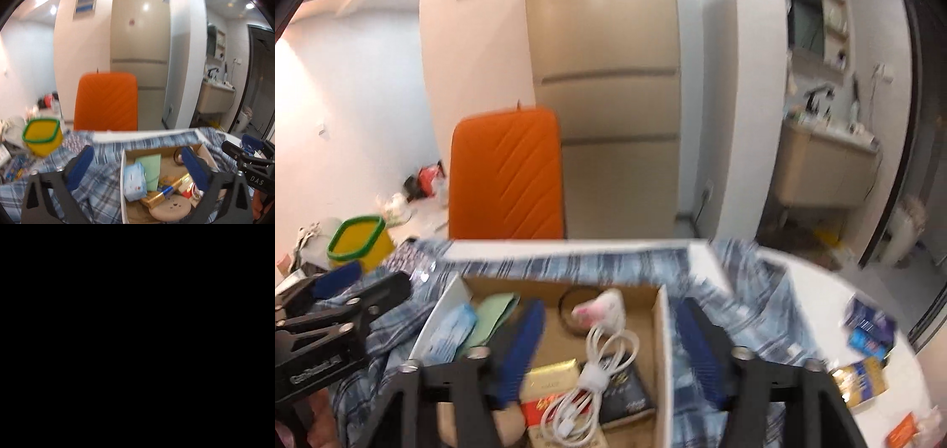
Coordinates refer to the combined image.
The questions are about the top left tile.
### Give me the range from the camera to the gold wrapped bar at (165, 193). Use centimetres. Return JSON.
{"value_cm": 14.9}

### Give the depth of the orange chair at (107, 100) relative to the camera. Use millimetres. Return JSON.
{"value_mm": 533}

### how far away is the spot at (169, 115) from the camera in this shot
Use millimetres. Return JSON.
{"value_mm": 1486}

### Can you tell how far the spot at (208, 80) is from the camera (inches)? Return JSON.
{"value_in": 40.8}

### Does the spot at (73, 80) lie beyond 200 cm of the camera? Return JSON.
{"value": false}

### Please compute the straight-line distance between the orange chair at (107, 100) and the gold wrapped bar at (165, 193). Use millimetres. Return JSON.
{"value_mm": 483}

